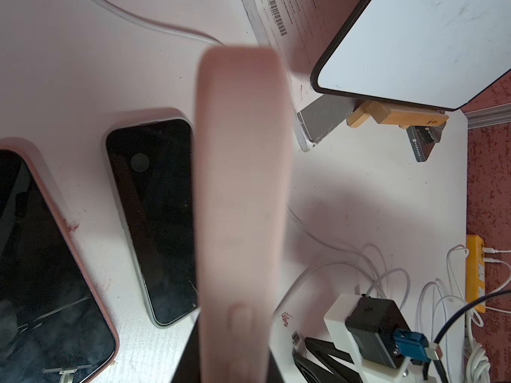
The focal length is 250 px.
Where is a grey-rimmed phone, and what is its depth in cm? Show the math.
Location: (156, 219)
Edge pixels: (145, 122), (179, 319)
Size in the image = √((179 − 145)² + (319 − 122)²) = 200 px
Real size ≈ 14.8 cm
Depth = focal length × real size / size in the image = 250 × 14.8 / 200 = 18.5 cm
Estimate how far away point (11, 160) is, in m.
0.150
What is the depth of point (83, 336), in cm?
16.4
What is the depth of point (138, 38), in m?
0.206
